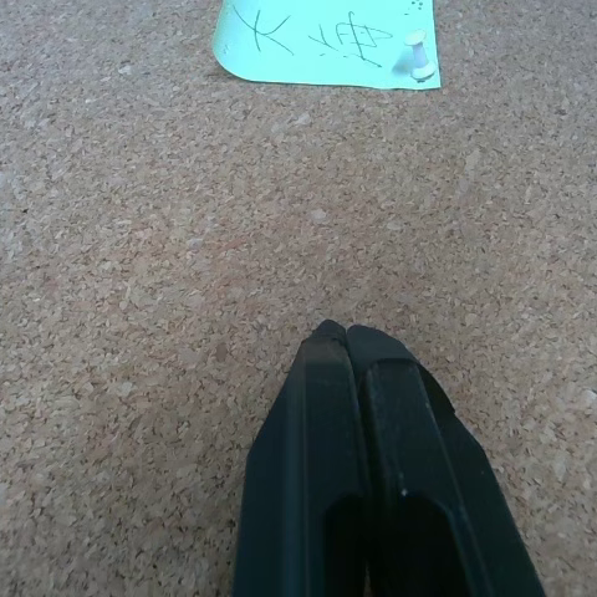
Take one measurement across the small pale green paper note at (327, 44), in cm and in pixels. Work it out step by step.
Actual size ~ 7.1 cm
Edge pixels: (213, 44), (435, 44)
Size in pixels = 435 - 213 = 222 px
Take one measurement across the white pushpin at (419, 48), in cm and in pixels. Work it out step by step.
Actual size ~ 1.4 cm
Edge pixels: (416, 30), (425, 80)
Size in pixels = sqrt((425 - 416)**2 + (80 - 30)**2) = 51 px
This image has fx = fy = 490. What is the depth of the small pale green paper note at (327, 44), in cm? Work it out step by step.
Depth = focal length * actual size / size in pixels = 490 * 7.1 / 222 = 15.7 cm
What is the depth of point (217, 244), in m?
0.118
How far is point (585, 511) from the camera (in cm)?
8.8
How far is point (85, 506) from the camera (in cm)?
8.9
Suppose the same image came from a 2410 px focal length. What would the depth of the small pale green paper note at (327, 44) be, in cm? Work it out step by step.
Depth = focal length * actual size / size in pixels = 2410 * 7.1 / 222 = 77.1 cm
